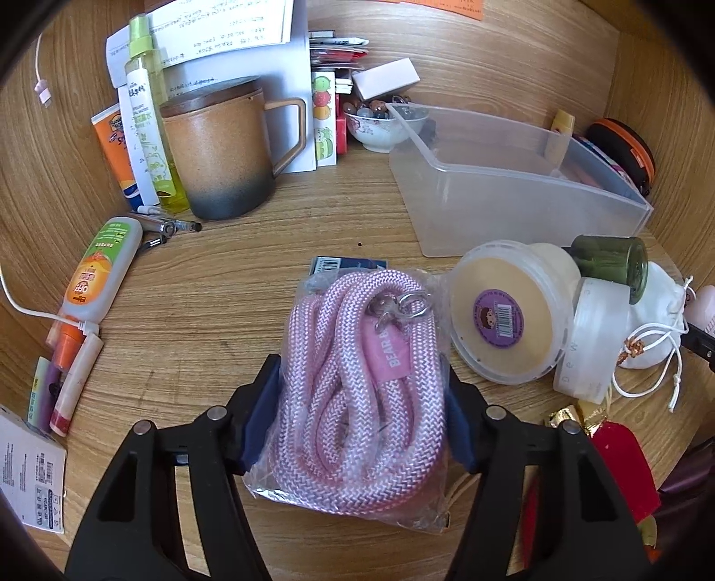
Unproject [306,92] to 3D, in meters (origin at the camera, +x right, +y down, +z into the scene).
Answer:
(-0.045, -0.170, 0.181)

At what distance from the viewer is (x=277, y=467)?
0.07 m

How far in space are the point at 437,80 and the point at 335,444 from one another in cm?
39.3

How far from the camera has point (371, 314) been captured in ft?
0.36

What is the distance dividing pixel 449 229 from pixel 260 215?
0.468 ft

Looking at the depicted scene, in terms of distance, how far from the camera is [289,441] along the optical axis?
0.08 metres

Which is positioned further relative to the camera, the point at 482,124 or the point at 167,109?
the point at 482,124

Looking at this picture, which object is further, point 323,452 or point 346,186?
point 346,186

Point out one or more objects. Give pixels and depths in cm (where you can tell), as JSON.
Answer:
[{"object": "clear plastic bin", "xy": [505, 191]}, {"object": "cream tub", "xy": [505, 313], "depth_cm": 10.2}, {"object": "bagged pink braided rope", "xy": [357, 389]}, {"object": "brown mug", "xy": [219, 156], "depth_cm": 15.3}]

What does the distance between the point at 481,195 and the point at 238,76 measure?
0.20 m

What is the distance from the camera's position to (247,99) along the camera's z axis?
13.8cm

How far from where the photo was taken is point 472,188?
5.17 inches

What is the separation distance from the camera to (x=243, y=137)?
0.510ft

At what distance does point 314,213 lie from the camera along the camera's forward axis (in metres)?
0.20

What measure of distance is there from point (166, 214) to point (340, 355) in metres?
0.22

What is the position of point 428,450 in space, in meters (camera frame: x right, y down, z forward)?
(0.022, 0.050, 0.077)

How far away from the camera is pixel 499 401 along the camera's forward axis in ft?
0.37

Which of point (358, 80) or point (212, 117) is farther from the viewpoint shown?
point (358, 80)
